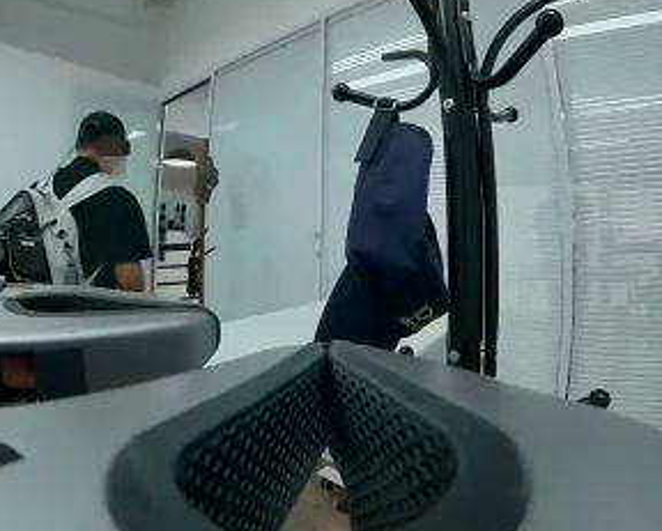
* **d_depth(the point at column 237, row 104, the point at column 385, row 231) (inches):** 65.1
